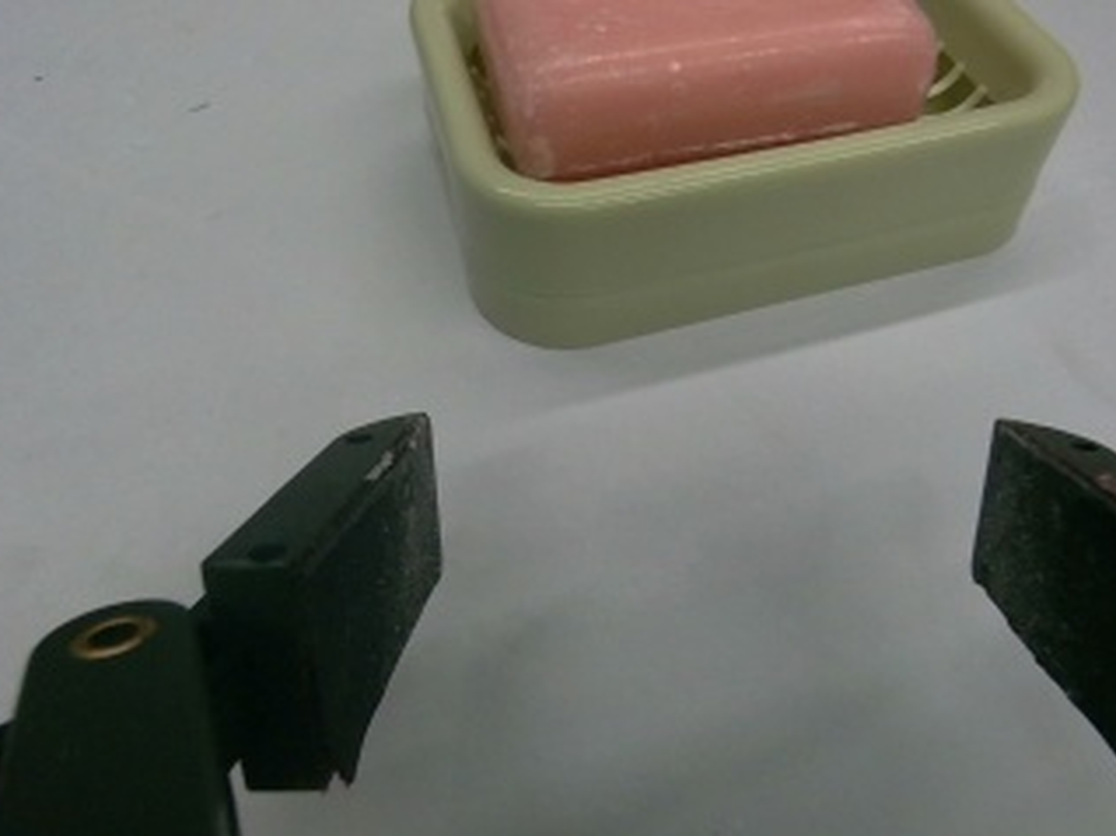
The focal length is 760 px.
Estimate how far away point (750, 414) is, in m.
0.139
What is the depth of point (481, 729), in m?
0.109
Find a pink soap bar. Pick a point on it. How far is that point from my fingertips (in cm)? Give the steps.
Where the fingertips would meet: at (698, 470), depth ≈ 11.4 cm
Pink soap bar: at (634, 82), depth ≈ 12.4 cm
Ahead = object depth - fingertip depth = 12.4 - 11.4 = 1.0 cm
Right of the fingertips ≈ -0.9 cm
Down from the fingertips ≈ -6.3 cm
Total distance = sqrt(ahead^2 + right^2 + down^2) = sqrt(1.0^2 + (-0.9)^2 + (-6.3)^2) = 6.4 cm
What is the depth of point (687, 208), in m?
0.129
